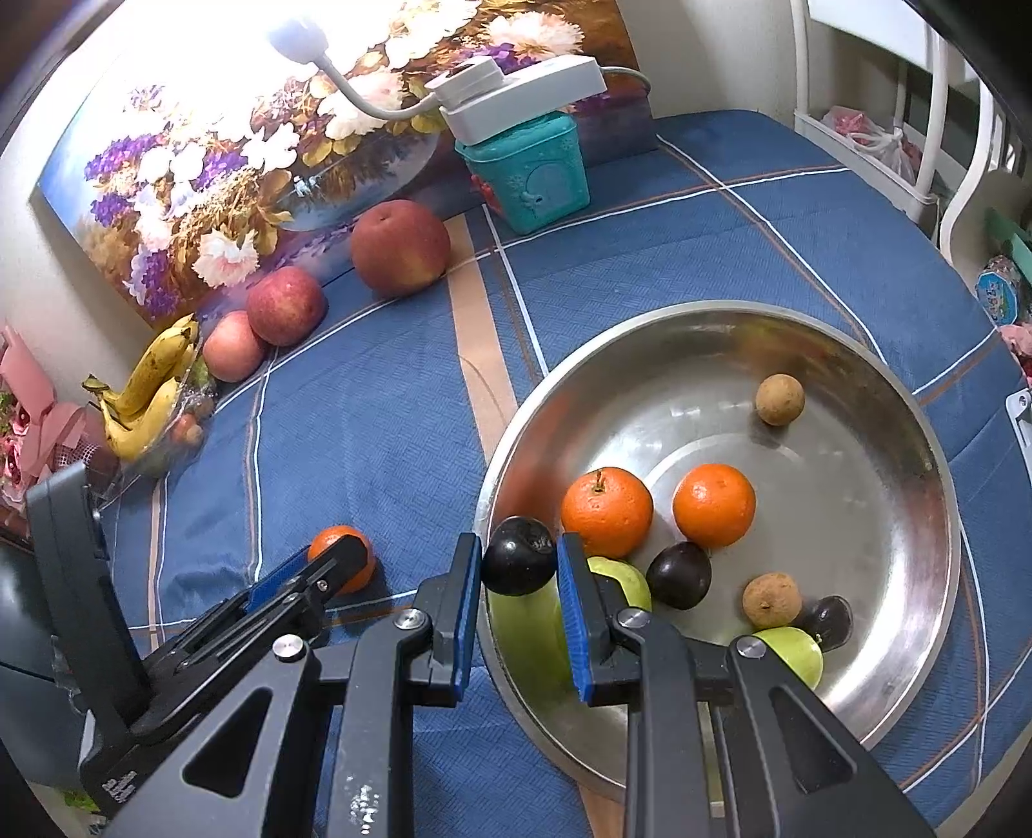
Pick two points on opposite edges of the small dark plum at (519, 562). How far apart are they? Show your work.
Physical size ≈ 2.6 cm
Endpoints: (519, 516), (519, 595)
Size in the image = 595 − 516 = 79 px
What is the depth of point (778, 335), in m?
0.164
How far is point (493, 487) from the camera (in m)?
0.174
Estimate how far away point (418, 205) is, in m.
0.257
